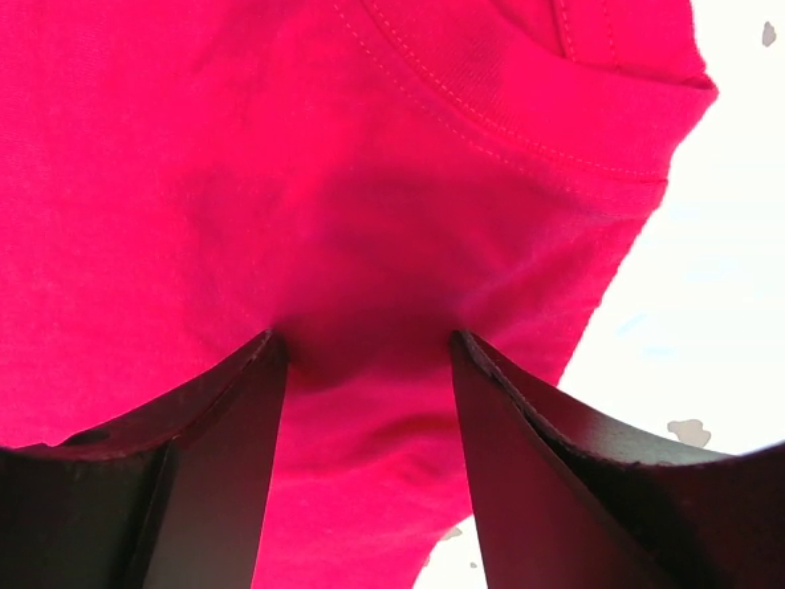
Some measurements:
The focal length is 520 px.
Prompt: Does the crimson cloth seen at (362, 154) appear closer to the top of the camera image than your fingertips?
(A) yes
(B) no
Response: A

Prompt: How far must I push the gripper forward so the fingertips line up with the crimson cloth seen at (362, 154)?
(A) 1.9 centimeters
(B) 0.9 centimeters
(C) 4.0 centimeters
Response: A

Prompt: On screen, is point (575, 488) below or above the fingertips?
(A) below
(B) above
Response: A

